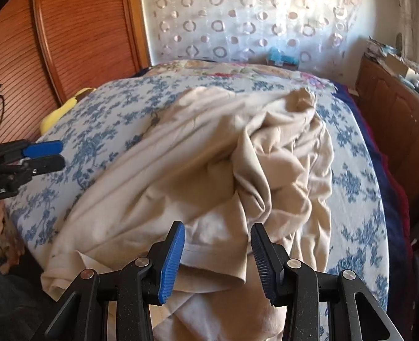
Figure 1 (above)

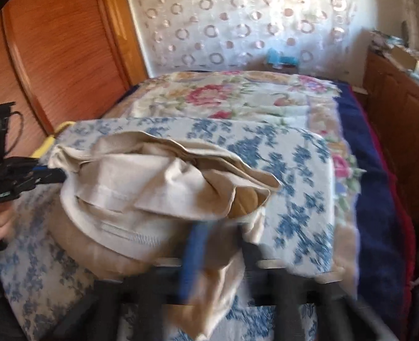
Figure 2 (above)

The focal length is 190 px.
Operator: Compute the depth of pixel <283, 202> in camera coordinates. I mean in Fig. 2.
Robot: approx. 0.186 m
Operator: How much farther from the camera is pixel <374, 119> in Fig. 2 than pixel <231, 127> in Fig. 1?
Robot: 1.016 m
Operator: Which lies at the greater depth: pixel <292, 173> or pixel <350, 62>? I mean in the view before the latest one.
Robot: pixel <350, 62>
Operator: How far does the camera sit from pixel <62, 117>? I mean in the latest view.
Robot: approx. 0.812 m
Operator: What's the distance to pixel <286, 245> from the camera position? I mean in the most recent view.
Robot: approx. 0.154 m
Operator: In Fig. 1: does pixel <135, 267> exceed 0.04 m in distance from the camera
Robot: yes
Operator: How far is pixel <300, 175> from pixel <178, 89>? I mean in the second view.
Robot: approx. 1.142 m
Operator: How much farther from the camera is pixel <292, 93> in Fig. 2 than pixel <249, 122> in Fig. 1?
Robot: 0.733 m
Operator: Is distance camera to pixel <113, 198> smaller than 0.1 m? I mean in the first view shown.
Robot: no
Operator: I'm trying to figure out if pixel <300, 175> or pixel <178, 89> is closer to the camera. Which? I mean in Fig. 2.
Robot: pixel <300, 175>
